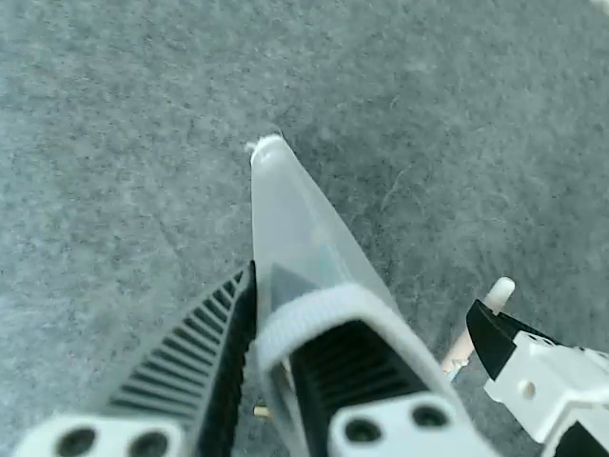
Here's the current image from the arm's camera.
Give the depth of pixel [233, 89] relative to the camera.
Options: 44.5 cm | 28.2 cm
28.2 cm

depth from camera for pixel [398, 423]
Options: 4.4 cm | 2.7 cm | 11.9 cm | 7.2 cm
7.2 cm

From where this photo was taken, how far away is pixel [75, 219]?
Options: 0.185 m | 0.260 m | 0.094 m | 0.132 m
0.260 m

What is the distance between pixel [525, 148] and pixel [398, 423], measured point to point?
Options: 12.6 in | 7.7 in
12.6 in

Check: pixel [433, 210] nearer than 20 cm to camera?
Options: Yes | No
No

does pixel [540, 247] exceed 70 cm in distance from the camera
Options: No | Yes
No

